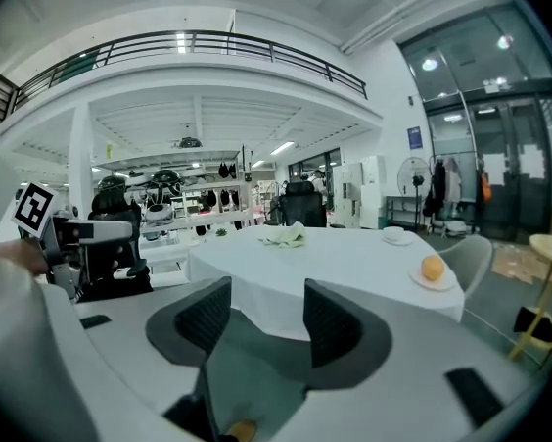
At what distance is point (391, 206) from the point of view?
2.769 meters

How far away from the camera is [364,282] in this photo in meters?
0.375

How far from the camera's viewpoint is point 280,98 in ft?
5.429

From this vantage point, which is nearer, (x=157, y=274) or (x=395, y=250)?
(x=395, y=250)

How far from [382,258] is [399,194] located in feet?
10.247

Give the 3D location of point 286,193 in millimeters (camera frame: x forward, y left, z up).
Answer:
(1693, -122, 319)

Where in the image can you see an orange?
[432,268]

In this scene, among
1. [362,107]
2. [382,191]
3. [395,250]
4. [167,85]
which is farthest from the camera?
[382,191]

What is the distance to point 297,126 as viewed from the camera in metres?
3.146

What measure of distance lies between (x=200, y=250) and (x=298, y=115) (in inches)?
114.73

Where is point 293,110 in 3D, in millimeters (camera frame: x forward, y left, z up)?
(2375, -361, 2104)

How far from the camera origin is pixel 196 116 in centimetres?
184.2

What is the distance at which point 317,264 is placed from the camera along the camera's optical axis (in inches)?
20.22

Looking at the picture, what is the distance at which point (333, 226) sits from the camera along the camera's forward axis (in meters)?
1.390

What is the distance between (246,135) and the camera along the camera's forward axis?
10.924ft

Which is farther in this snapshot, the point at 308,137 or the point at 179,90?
the point at 308,137

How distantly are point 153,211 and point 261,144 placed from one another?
3676mm

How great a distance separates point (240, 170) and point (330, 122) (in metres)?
2.540
